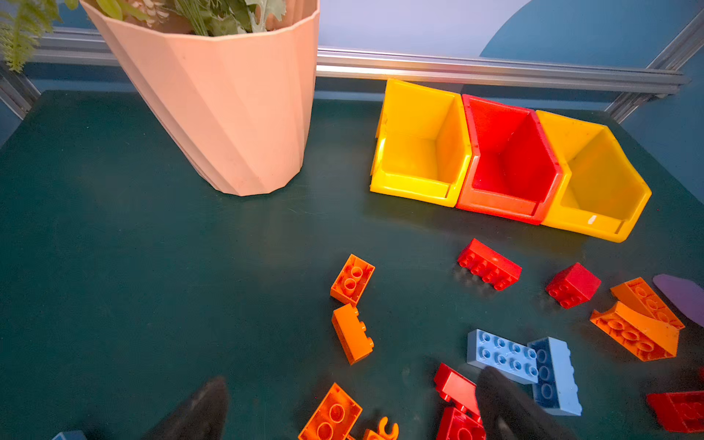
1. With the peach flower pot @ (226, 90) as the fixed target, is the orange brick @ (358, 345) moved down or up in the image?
Up.
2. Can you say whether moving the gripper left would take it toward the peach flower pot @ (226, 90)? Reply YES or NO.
YES.
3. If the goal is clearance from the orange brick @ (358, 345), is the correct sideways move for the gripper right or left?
Left.
